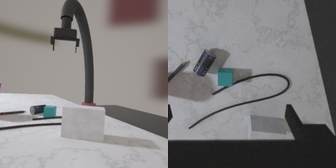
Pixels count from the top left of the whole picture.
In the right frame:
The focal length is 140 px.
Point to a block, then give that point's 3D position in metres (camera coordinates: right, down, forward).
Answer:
(225,77), at (-0.066, -0.017, 0.343)

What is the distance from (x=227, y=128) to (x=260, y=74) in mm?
219

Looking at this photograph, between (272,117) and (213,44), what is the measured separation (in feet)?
0.928

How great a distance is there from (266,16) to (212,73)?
0.644ft

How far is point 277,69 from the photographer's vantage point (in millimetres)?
385

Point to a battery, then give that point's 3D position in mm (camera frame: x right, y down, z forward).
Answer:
[204,63], at (-114, -50, 328)

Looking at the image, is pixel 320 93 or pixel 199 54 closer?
pixel 199 54

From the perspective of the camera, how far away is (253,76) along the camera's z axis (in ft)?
1.256

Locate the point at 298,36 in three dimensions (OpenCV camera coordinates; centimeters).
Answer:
(11.4, -11.8, 35.2)

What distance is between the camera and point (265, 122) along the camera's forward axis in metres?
0.422

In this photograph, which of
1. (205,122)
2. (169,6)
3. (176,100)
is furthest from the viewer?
(205,122)

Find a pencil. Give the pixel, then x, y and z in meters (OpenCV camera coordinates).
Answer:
[175,72], at (-0.202, -0.030, 0.356)

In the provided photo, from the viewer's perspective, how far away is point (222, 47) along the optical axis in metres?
0.348

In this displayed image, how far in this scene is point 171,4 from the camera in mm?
300

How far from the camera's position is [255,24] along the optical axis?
33.3cm

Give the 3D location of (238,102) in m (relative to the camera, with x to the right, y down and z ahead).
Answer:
(-0.042, 0.055, 0.420)

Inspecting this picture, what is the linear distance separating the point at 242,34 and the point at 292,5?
0.128 meters

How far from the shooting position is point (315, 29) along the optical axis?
3.573ft

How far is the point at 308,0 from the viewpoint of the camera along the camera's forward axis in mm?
1003

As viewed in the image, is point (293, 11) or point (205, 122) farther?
point (205, 122)
